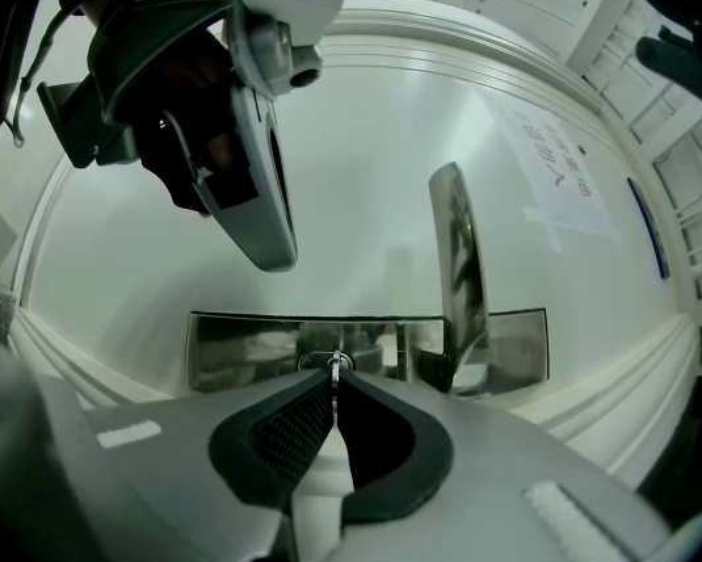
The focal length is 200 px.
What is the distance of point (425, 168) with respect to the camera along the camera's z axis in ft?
0.613

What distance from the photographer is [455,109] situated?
0.221 metres

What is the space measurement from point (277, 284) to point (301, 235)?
0.046 m

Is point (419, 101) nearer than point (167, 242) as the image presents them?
No

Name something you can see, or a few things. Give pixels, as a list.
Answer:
- key (335, 363)

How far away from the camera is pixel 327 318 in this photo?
5.88 inches

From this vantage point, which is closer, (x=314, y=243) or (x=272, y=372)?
(x=272, y=372)

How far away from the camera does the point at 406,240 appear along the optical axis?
167 millimetres

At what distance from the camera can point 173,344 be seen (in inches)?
5.47

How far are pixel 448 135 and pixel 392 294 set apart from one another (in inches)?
8.61

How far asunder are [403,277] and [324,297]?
6.6cm

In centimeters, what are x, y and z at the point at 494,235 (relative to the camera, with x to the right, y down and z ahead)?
(14.2, -4.4, 17.1)

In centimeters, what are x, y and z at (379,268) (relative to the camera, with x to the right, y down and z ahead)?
(2.4, -1.0, 16.1)

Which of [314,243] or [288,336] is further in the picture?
[314,243]

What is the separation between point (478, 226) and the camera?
0.566 feet

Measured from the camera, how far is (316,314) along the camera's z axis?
0.152 metres

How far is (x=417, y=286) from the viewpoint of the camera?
15.8cm

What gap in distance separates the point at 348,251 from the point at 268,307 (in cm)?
8.0
